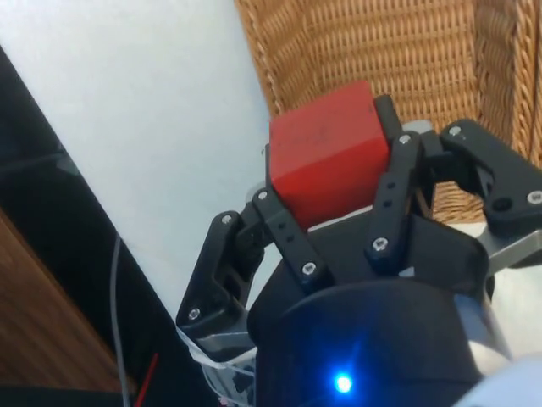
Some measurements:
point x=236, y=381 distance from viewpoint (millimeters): 889
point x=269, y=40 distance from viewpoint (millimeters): 395
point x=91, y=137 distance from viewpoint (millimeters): 567
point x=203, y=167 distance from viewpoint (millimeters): 566
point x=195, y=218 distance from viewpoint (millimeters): 624
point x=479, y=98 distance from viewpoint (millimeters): 440
